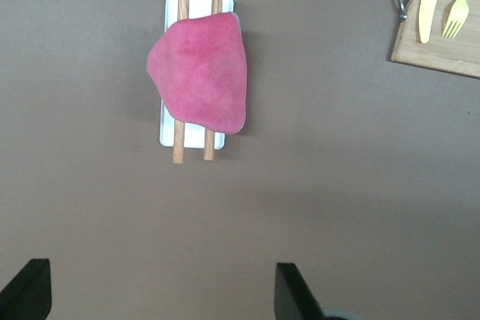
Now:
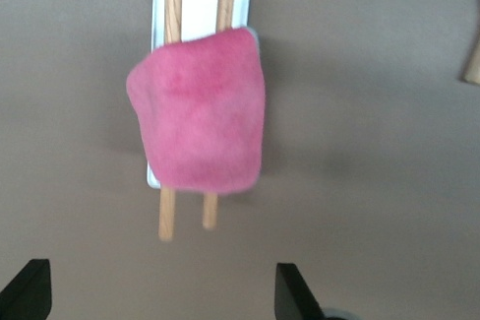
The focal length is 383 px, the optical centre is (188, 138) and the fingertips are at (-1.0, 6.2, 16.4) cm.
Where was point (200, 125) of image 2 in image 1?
[202, 75]
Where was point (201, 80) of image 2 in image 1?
[202, 44]
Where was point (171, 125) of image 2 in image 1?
[182, 74]
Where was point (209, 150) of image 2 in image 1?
[208, 94]
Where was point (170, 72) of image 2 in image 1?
[182, 38]
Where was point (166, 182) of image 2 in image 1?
[178, 117]
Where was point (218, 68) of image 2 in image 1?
[214, 37]
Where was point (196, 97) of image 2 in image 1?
[199, 55]
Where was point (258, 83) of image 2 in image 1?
[241, 53]
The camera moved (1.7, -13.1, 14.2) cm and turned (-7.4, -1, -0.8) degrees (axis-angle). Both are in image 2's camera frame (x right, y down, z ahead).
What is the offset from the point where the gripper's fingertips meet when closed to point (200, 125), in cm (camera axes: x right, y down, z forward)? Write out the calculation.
In image 1: (202, 75)
Lens distortion: small
Without the rotation = (202, 75) rotated by (7.4, 1, 0.8) degrees = (210, 23)
Disparity in y = 23 − 125 = -102 px
Pixels from centre = 23 − 138 = -115 px
Depth = (focal length × move down − pixels from centre × move ahead) ÷ disparity = (383 × (-13.1) − (-115) × 14.2) ÷ (-102) = (-5017.3 − (-1633)) ÷ (-102) = -3384.3 ÷ (-102) = 33.2 cm
Right of the camera = (x − centre x) × depth ÷ focal length = (200 − 188) × 33.2 ÷ 383 = 1.0 cm
Down from the camera = (y − centre y) × depth ÷ focal length = (125 − 138) × 33.2 ÷ 383 = -1.1 cm
From the fingertips = (right, down, depth) − fingertips = (1.0, -1.1, 33.2) − (-1.0, 6.2, 16.4) = (2.0, -7.3, 16.8) cm
Would closing now pinch that exact spot? no
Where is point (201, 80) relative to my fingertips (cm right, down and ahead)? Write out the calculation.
In image 1: (202, 44)
Lens distortion: small
Without the rotation = (202, 44) rotated by (7.4, 1, 0.8) degrees = (211, -10)
Disparity in y = -10 − 80 = -90 px
Pixels from centre = -10 − 138 = -148 px
Depth = (focal length × move down − pixels from centre × move ahead) ÷ disparity = (383 × (-13.1) − (-148) × 14.2) ÷ (-90) = (-5017.3 − (-2101.6)) ÷ (-90) = -2915.7 ÷ (-90) = 32.4 cm
Right of the camera = (x − centre x) × depth ÷ focal length = (201 − 188) × 32.4 ÷ 383 = 1.1 cm
Down from the camera = (y − centre y) × depth ÷ focal length = (80 − 138) × 32.4 ÷ 383 = -4.9 cm
From the fingertips = (right, down, depth) − fingertips = (1.1, -4.9, 32.4) − (-1.0, 6.2, 16.4) = (2.1, -11.1, 16.0) cm
Would closing now pinch that exact spot? no
